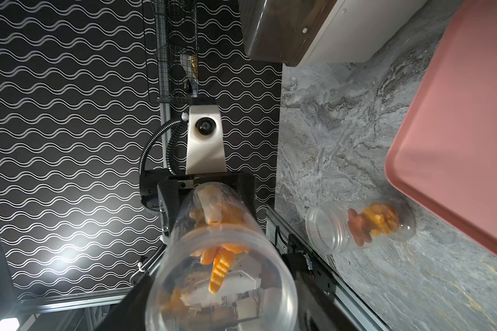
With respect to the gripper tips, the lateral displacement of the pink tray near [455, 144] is 26 centimetres to the right.
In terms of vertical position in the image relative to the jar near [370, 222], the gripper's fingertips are further down.
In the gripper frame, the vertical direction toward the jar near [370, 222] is down.
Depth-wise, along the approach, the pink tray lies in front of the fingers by 16 centimetres.
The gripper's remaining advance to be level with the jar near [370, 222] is 16 centimetres.
